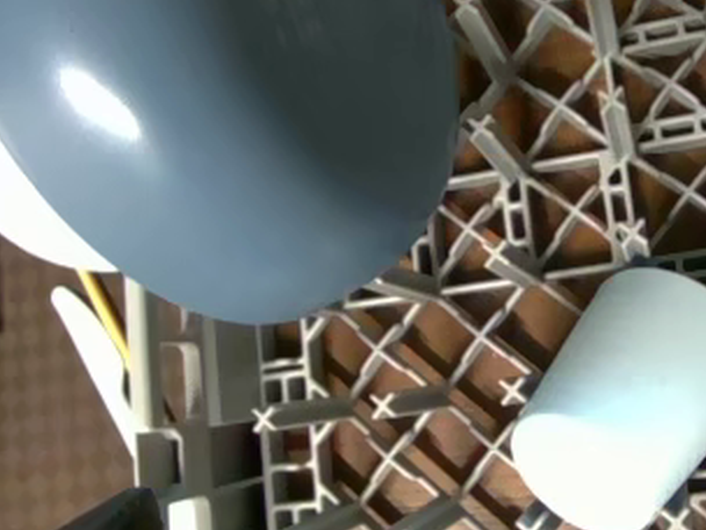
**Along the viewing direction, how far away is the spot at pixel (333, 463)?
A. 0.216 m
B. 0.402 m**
B

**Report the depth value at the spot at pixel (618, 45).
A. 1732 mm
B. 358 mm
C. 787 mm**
B

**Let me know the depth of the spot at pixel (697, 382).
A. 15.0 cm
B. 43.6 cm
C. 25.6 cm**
C

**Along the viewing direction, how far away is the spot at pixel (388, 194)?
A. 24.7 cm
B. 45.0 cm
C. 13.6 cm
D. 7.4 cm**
A

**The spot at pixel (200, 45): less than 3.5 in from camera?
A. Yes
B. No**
B

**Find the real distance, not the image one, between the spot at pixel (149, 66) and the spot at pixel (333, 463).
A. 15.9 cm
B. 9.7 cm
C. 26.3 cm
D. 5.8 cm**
C

